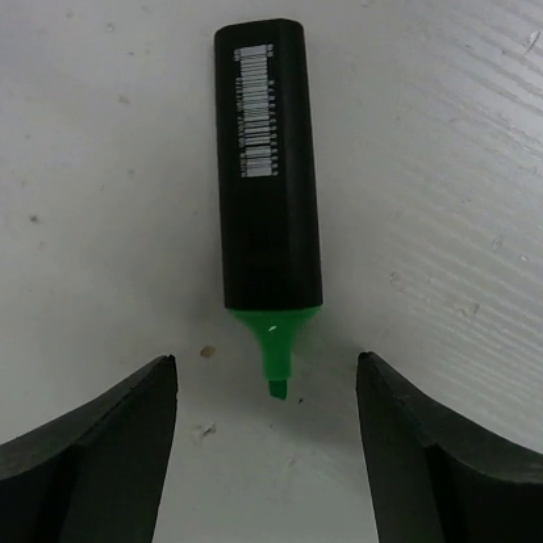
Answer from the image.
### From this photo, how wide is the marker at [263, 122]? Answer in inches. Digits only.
1.0

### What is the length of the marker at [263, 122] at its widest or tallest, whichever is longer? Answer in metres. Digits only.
0.099

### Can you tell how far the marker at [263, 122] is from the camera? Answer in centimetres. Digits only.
13.0

